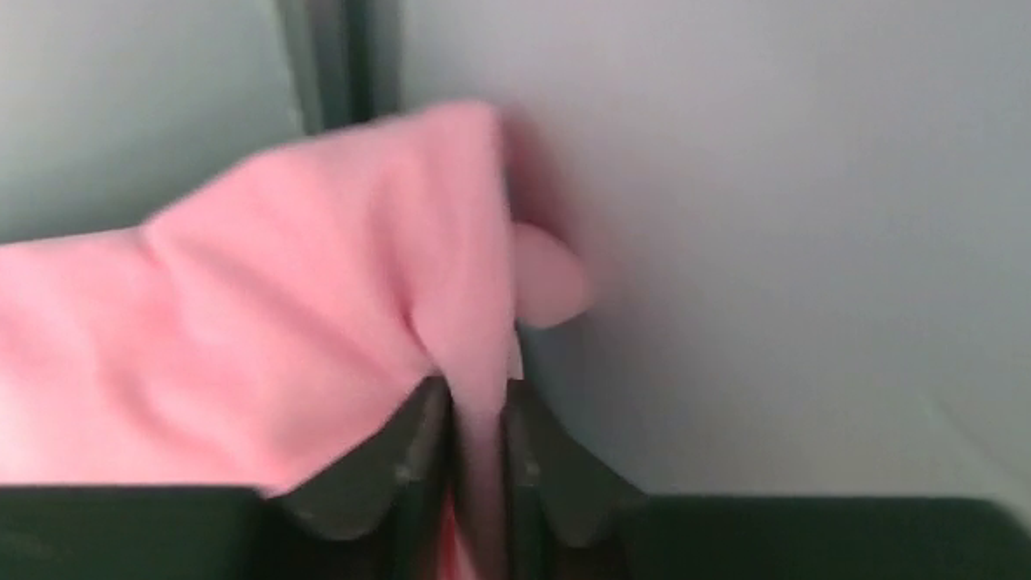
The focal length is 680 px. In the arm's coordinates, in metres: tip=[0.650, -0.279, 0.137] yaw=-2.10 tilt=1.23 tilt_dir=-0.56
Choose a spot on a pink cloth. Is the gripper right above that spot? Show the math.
Pink cloth: at (229, 342)
Where the gripper would land: (472, 398)
Gap right in the picture ≈ -0.056 m
Gap up in the picture ≈ 0.013 m
Picture right, in the arm's axes = (cos(yaw), sin(yaw)) = (cos(-2.10), sin(-2.10)) = (-0.505, -0.863)
Picture up, in the arm's axes = (-sin(yaw), cos(yaw)) = (0.863, -0.505)
Move = gap right × picture right + gap up × picture up = -0.056 × (-0.505, -0.863) + 0.013 × (0.863, -0.505) = (0.039, 0.042) m
New position = tip + move = (0.650, -0.279) + (0.039, 0.042) = (0.689, -0.237) m
Distance to move = √(0.039² + 0.042²) = 0.057 m
Lined up (within 0.02 m)? 0.057 ≥ 0.02, so no
